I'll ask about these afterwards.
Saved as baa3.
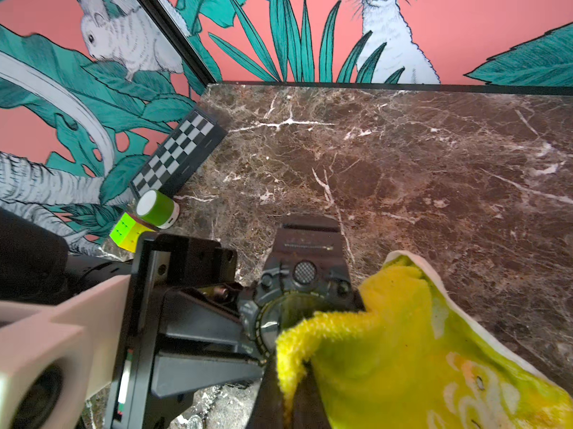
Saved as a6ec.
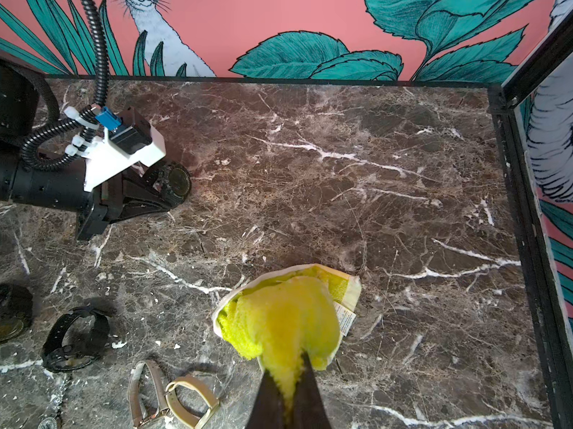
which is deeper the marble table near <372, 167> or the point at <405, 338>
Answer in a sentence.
The marble table near <372, 167> sits farther back.
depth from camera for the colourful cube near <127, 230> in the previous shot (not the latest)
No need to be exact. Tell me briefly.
Depth: 474 mm.
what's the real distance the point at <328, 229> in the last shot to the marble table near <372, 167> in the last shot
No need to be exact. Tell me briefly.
Roughly 125 mm in a straight line.
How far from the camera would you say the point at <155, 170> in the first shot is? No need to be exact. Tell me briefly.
Around 556 mm.
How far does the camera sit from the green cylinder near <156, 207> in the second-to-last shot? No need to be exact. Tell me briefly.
About 472 mm from the camera.
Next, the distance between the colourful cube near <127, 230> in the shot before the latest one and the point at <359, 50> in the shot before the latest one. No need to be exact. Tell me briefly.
534 mm or so.
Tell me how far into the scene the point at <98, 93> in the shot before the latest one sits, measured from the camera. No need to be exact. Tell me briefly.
About 554 mm.
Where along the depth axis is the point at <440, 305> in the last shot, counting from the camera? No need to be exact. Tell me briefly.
Looks like 324 mm.
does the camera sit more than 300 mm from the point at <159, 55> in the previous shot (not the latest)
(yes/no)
Yes.
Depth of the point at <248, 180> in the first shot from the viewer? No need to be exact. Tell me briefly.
466 mm or so.
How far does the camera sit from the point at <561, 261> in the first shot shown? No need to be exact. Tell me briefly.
Roughly 234 mm from the viewpoint.
